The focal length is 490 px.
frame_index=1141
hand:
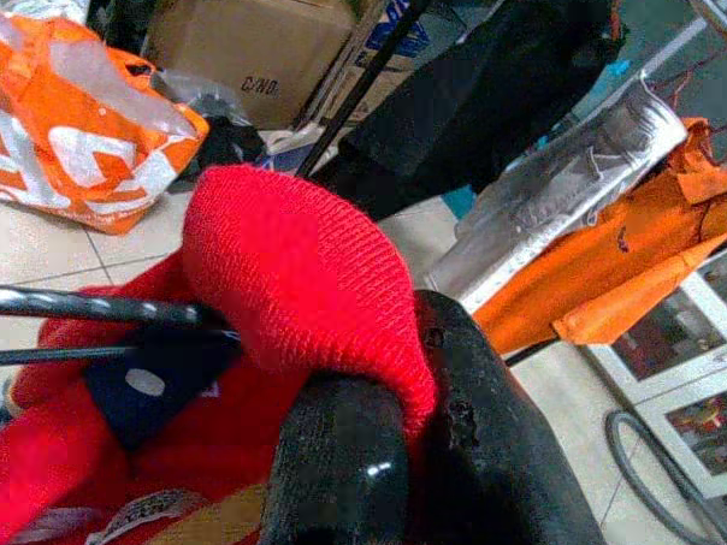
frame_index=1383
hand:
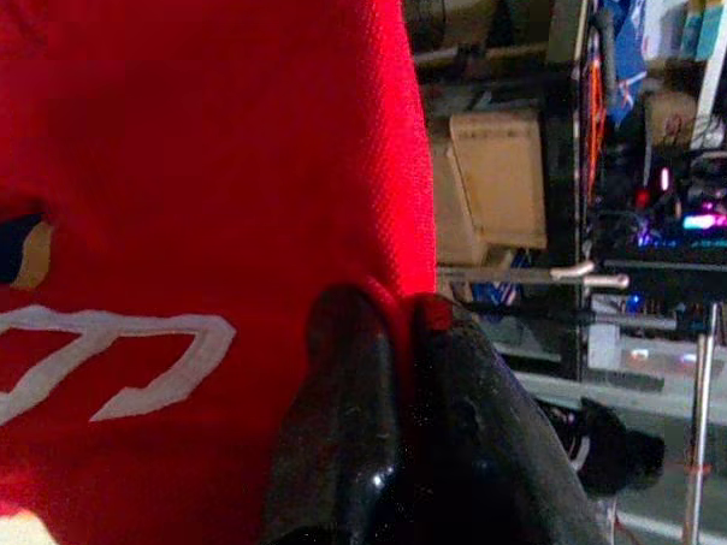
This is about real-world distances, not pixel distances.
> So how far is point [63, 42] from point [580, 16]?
About 106.4 cm.
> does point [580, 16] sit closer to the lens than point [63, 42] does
No.
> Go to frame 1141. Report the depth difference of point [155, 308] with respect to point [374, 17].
About -103.2 cm.
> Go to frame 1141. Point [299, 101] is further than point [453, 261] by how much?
About 39.9 cm.
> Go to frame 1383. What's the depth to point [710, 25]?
About 120.8 cm.
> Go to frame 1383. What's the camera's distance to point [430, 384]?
About 6.6 cm.
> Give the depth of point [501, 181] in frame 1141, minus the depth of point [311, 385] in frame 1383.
83.9 cm.
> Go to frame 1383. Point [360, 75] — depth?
About 9.6 cm.
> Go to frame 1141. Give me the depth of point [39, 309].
About 6.9 cm.
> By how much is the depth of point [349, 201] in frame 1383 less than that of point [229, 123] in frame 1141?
105.4 cm.
